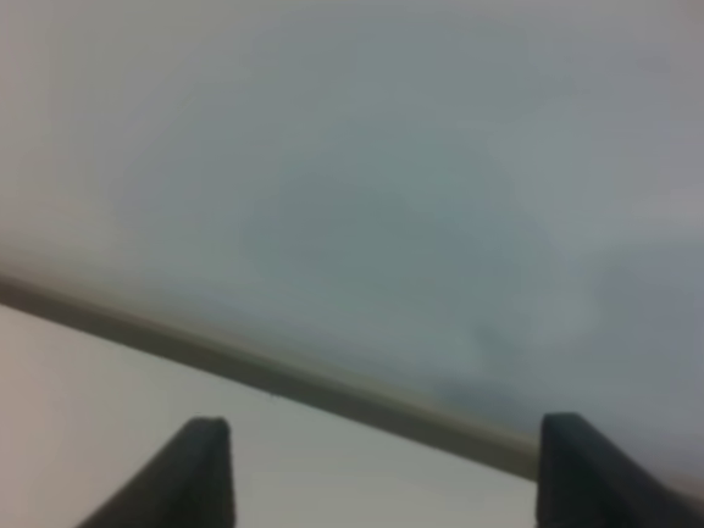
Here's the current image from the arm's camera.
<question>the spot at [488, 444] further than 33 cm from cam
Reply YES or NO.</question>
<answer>YES</answer>
